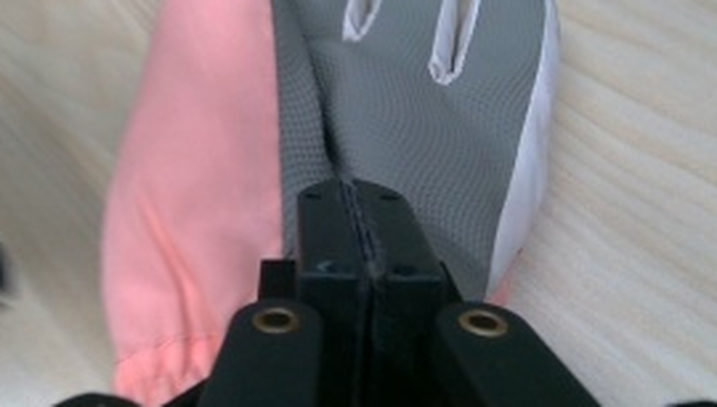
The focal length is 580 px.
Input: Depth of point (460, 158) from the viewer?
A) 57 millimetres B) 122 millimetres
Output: B
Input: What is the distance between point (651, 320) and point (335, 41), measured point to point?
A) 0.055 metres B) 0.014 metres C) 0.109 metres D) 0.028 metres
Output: C
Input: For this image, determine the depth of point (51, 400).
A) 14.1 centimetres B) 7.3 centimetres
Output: A
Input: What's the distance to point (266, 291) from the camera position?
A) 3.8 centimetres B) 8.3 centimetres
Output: B
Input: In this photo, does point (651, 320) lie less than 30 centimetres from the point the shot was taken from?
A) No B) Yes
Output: B
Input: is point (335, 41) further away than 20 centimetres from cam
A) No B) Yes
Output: A
